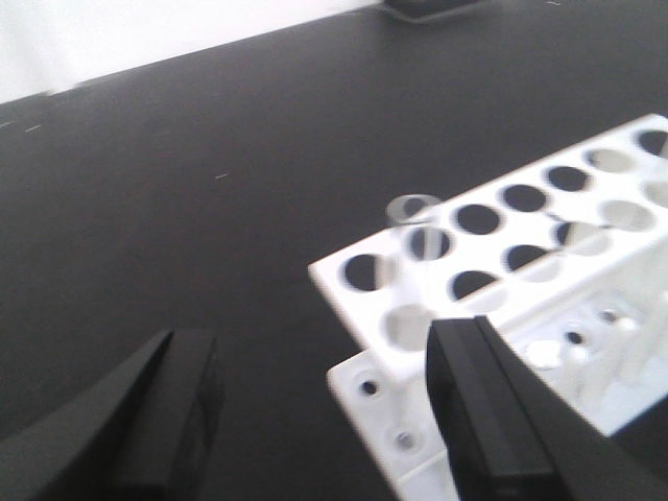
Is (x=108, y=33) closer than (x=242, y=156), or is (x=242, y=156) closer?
(x=242, y=156)

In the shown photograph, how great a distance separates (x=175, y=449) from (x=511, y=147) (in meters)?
0.426

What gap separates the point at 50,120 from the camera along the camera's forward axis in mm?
559

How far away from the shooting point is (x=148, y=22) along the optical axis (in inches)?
24.44

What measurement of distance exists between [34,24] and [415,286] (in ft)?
1.812

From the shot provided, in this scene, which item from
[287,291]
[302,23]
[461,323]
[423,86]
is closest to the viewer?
[461,323]

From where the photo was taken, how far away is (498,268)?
22.0cm

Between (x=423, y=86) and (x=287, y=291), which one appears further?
(x=423, y=86)

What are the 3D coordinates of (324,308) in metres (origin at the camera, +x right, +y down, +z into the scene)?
(0.000, 0.051, 0.332)

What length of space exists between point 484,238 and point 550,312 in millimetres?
89

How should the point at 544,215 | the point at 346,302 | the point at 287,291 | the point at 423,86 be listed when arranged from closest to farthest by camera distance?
1. the point at 346,302
2. the point at 544,215
3. the point at 287,291
4. the point at 423,86

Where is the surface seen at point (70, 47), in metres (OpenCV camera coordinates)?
(-0.290, -0.208, 0.596)

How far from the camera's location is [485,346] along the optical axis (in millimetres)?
101

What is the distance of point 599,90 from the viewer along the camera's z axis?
0.508 m

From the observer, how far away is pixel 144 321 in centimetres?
33.8

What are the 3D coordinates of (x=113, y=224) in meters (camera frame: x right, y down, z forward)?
(-0.169, -0.003, 0.417)

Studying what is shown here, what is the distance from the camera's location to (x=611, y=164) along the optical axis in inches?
10.85

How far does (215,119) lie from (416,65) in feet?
0.774

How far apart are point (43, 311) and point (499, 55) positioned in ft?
1.698

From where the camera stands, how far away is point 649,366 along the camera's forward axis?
0.273 metres

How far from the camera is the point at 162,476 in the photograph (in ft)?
0.248

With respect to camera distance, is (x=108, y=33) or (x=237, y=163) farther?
(x=108, y=33)

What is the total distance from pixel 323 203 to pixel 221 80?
0.867 ft
